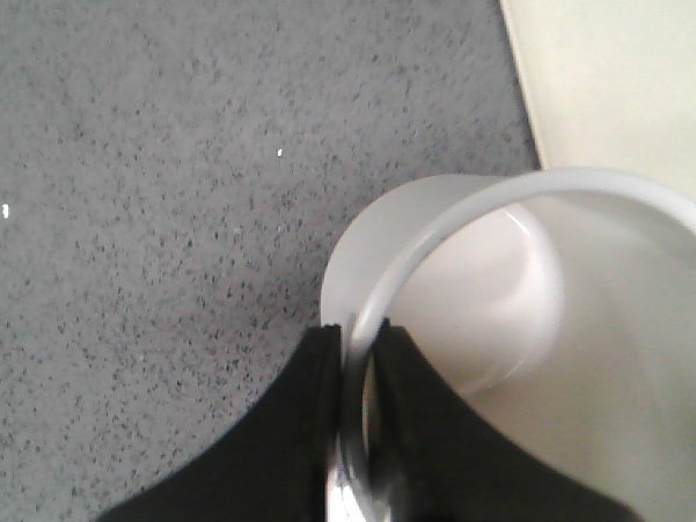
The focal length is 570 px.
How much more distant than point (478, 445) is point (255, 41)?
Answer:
0.261 metres.
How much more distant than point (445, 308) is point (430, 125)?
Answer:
0.117 metres.
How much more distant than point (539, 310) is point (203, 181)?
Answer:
0.134 metres.
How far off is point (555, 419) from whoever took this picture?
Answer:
0.173 metres.
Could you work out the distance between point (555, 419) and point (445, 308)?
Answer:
0.049 metres.
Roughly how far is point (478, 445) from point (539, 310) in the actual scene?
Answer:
0.128 metres.
